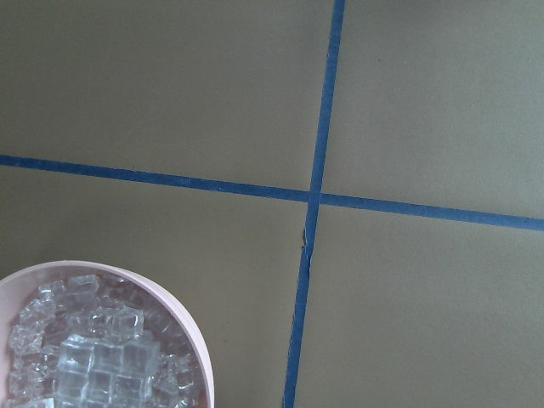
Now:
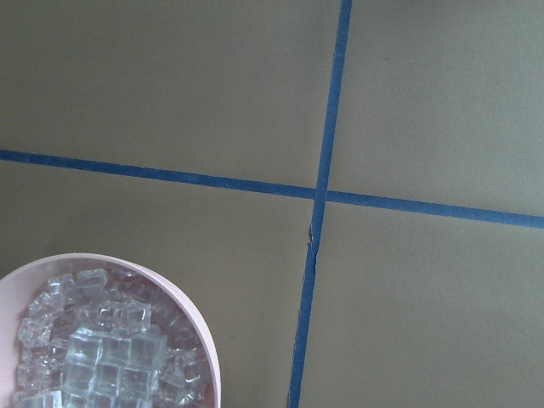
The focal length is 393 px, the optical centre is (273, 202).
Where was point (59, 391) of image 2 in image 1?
[51, 398]
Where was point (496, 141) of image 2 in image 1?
[490, 143]
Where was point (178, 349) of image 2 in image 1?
[171, 355]
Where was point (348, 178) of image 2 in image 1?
[341, 180]
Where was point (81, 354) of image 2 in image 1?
[73, 361]
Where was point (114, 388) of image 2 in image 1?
[107, 395]
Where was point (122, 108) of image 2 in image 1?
[113, 111]
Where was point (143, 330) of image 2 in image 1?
[135, 336]
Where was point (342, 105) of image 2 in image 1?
[335, 107]
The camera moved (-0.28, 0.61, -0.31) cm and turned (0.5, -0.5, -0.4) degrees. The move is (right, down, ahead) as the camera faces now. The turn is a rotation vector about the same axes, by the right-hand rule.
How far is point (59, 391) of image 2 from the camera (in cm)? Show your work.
Same point in image 1: (51, 398)
Lens distortion: small
With the camera's turn undone = (51, 398) rotated by (-0.5, 0.5, 0.4) degrees = (53, 400)
Shift in y = 400 - 391 = 9 px, too small to triangulate
Estimated depth ≈ 31.9 cm
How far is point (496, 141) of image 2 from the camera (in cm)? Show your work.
Same point in image 1: (490, 143)
Lens distortion: small
With the camera's turn undone = (490, 143) rotated by (-0.5, 0.5, 0.4) degrees = (495, 148)
Shift in y = 148 - 141 = 7 px, too small to triangulate
Estimated depth ≈ 35.2 cm
